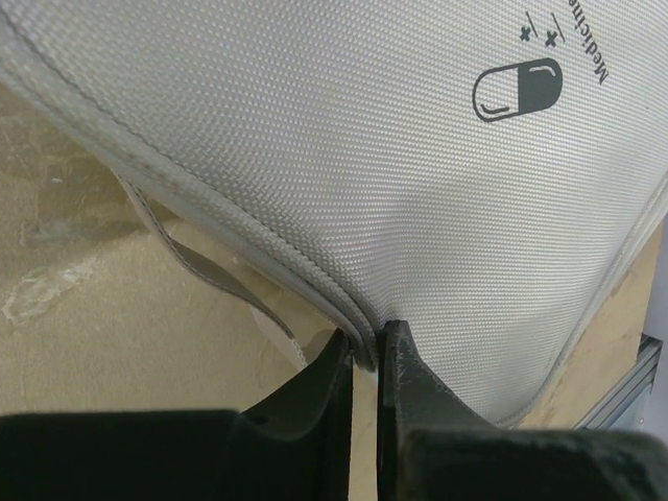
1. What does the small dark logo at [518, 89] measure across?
1.6cm
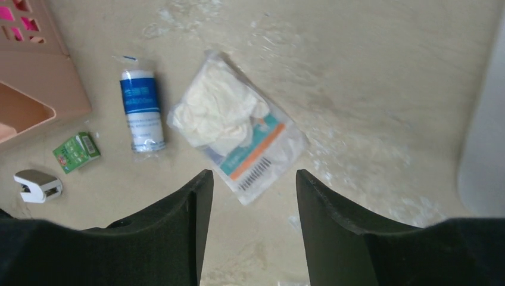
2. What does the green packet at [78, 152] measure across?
3.5cm
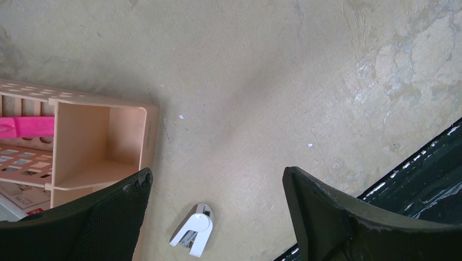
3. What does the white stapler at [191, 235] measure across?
3.8cm
